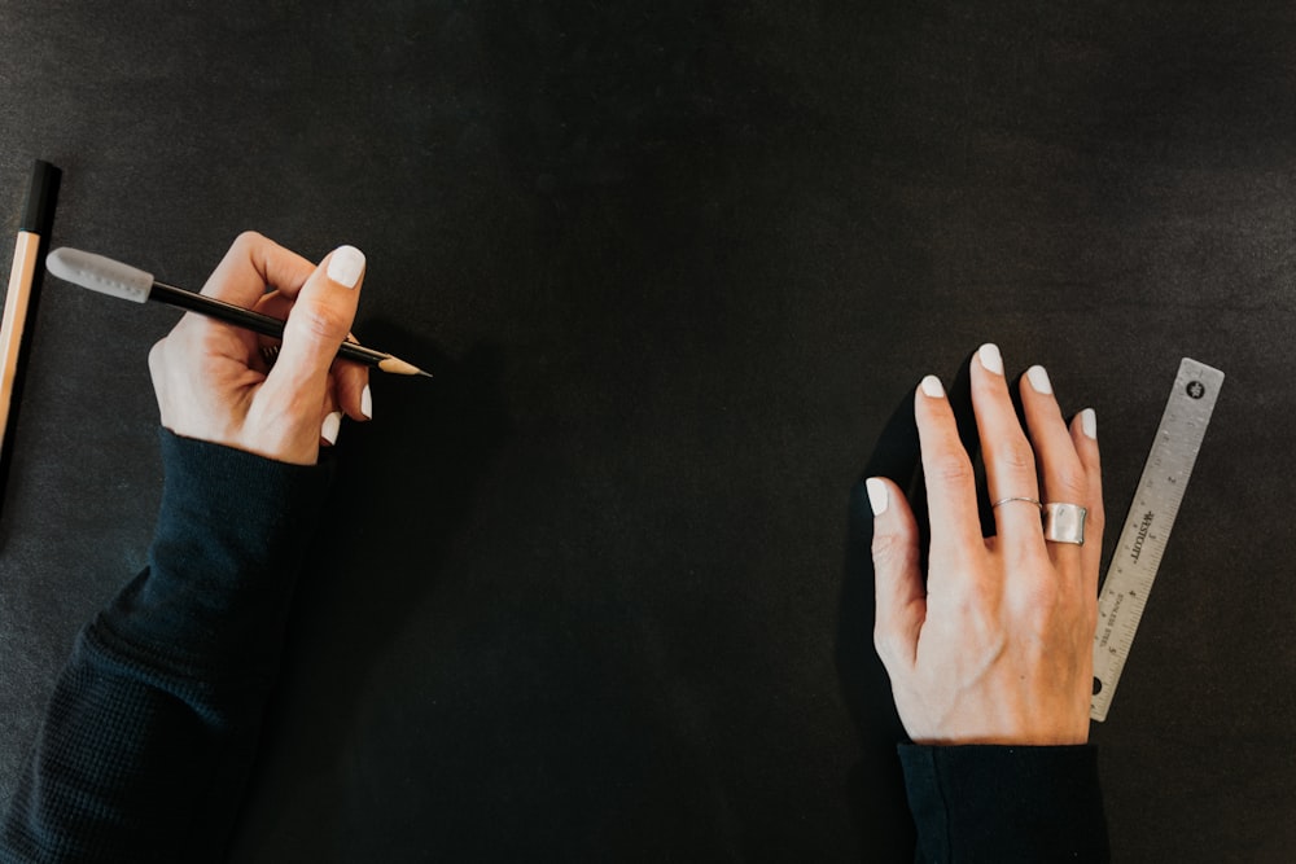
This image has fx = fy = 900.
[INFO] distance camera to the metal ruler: 41.2 cm
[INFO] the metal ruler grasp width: 2.1 cm
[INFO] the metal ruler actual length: 16.9 cm
